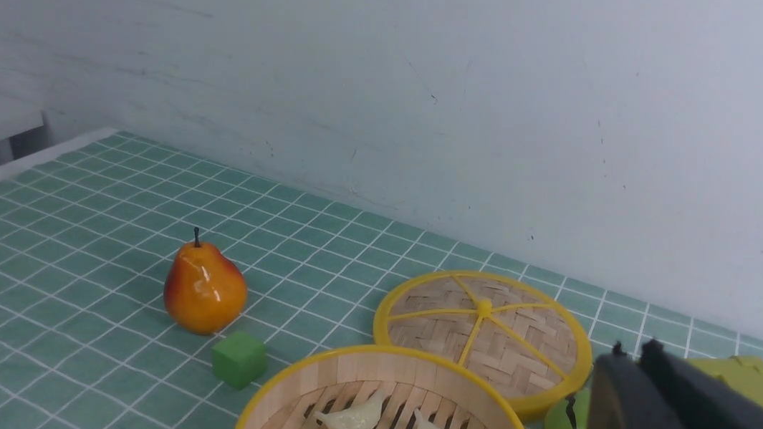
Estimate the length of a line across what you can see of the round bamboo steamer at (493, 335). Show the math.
Physical size ≈ 22.3 cm
Endpoints: (399, 286), (583, 383)
Size in the image = √((583 - 399)² + (383 - 286)²) = 208 px
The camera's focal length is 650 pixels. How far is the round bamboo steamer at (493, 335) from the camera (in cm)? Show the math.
Depth = focal length · physical size / size in the image = 650 · 22.3 / 208 = 69.7 cm
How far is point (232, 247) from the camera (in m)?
0.840
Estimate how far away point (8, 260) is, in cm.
79.3
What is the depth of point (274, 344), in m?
0.674
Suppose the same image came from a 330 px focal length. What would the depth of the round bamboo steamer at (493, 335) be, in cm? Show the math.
Depth = focal length · physical size / size in the image = 330 · 22.3 / 208 = 35.4 cm
